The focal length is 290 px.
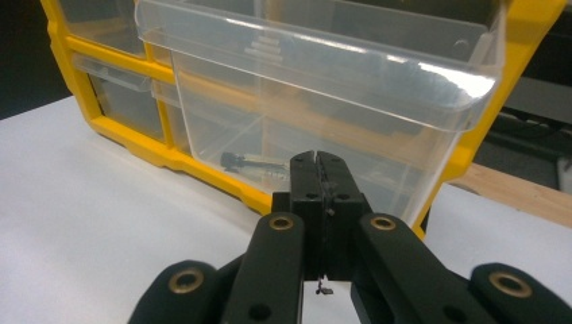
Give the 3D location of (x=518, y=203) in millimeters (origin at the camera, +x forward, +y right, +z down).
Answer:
(348, 279, 50)

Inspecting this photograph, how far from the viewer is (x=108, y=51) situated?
0.906 feet

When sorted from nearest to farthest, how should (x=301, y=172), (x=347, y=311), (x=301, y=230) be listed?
(x=301, y=230)
(x=301, y=172)
(x=347, y=311)

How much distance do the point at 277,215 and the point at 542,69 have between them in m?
1.692

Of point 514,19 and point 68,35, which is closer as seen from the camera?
point 514,19

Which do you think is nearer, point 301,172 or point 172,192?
point 301,172

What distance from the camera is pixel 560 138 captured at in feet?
5.035

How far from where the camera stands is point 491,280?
0.183ft

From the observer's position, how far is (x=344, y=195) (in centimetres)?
8.3

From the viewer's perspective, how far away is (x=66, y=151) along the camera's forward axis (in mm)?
341

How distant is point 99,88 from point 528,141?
1.929 metres

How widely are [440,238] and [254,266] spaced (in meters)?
0.269

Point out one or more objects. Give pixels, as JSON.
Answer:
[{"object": "small dark screw", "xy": [252, 164]}]

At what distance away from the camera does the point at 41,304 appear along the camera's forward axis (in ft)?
0.682

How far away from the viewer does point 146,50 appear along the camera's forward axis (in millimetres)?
251

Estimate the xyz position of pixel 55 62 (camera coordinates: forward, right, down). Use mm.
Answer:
(435, -343, -147)

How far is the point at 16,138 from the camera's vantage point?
1.160 ft

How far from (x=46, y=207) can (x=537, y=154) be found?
6.451 ft
